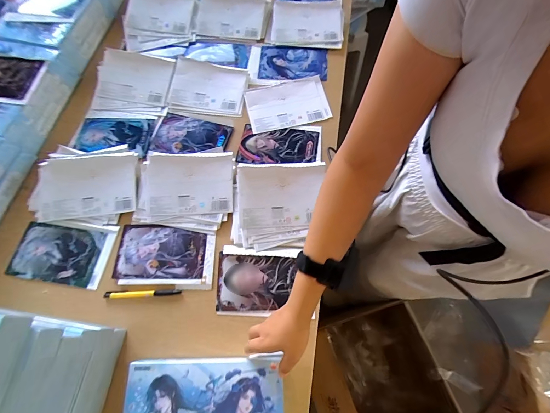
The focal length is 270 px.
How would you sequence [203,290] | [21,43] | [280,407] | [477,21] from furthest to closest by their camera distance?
[21,43] → [203,290] → [280,407] → [477,21]

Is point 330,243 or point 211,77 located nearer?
point 330,243

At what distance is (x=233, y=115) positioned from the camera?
25.63 inches

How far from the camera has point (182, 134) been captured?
63.5 centimetres

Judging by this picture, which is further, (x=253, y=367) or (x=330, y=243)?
(x=253, y=367)

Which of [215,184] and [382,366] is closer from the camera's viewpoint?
[215,184]

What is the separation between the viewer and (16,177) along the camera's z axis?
59.3 centimetres

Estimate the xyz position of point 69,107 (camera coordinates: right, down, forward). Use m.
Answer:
(-0.513, -0.247, 0.685)

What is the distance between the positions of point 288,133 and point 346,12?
436 mm

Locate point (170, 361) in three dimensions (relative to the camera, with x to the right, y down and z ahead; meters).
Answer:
(-0.178, 0.262, 0.466)

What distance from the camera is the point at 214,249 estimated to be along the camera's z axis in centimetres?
53.6

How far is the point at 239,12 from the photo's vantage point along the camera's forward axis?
0.747m

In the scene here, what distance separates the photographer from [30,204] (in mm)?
587

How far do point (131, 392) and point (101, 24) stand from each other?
0.863 m

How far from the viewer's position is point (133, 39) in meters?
0.755

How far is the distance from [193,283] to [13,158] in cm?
47.6

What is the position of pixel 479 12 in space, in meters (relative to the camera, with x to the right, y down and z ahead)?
(0.125, -0.118, 0.167)

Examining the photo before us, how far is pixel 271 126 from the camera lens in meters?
0.631

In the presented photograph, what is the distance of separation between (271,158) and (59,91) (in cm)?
54.9

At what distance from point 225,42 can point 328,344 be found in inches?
34.00

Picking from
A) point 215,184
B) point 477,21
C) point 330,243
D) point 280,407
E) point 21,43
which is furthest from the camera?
point 21,43

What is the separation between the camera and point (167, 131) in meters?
0.637

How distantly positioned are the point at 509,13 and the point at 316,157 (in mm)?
441
